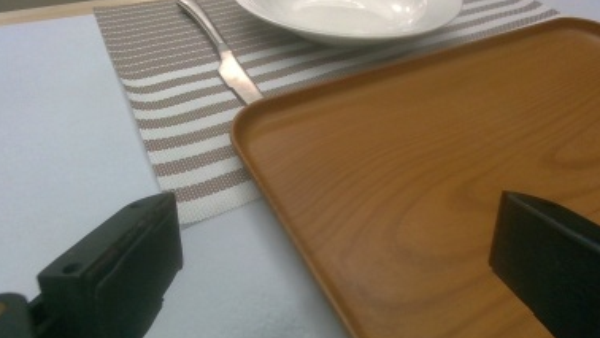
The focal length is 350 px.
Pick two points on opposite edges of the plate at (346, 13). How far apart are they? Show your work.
True span ≈ 15.8 cm
Edge pixels: (259, 18), (453, 18)
Span in pixels = 453 − 259 = 194 px
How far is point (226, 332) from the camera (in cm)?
14.5
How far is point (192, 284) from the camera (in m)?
0.158
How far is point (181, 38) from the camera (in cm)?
30.8
